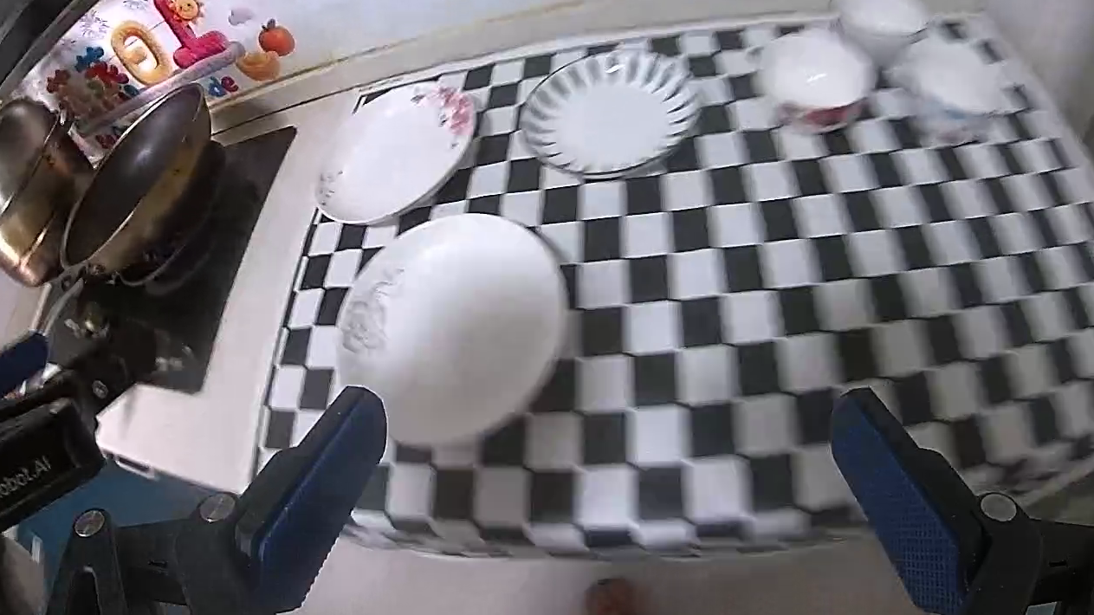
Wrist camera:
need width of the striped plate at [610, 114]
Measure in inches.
Approximately 7 inches.
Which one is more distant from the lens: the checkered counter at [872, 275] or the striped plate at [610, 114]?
That's the striped plate.
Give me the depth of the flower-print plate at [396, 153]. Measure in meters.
It's roughly 0.57 meters from the lens.
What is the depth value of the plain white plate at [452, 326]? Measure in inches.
Estimated at 17 inches.
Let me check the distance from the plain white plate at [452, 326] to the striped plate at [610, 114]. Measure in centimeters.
Just about 27 centimeters.
